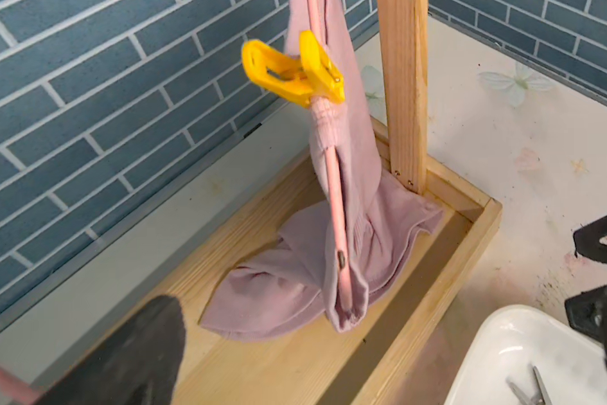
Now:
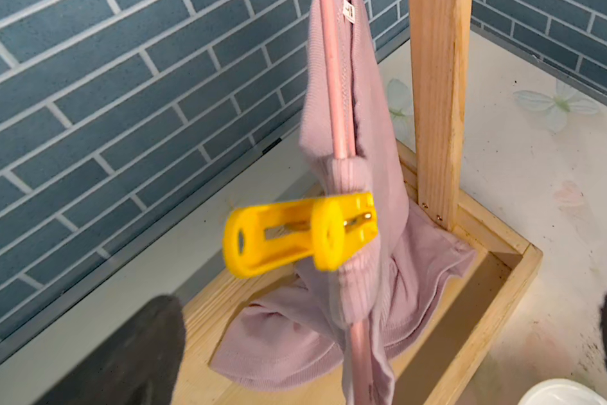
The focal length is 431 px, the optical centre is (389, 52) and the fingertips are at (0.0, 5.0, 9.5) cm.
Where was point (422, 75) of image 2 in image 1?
[389, 40]
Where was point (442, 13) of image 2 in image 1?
out of view
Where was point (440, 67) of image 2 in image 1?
[404, 31]
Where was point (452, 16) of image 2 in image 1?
out of view
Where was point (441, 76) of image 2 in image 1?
[405, 39]
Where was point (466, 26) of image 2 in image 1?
out of view
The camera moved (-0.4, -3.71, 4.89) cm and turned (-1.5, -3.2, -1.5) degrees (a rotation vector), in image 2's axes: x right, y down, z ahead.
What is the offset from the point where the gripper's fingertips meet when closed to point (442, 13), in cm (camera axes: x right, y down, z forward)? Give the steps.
Match in image 1: out of view, so can't triangulate
Estimated depth ≈ 28.9 cm
Right of the camera ≈ 3.5 cm
Down from the camera ≈ -2.4 cm
Offset = (right, down, depth) − fingertips = (3.5, -2.4, 28.9) − (0.0, 5.0, 9.5) = (3.5, -7.4, 19.4) cm
Would closing now pinch that exact spot? no
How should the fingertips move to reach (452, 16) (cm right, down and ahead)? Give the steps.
Match in image 1: out of view, so can't triangulate
Estimated depth ≈ 28.3 cm
Right of the camera ≈ 4.1 cm
Down from the camera ≈ -2.2 cm
Offset = (right, down, depth) − fingertips = (4.1, -2.2, 28.3) − (0.0, 5.0, 9.5) = (4.1, -7.2, 18.8) cm
Would closing now pinch that exact spot? no
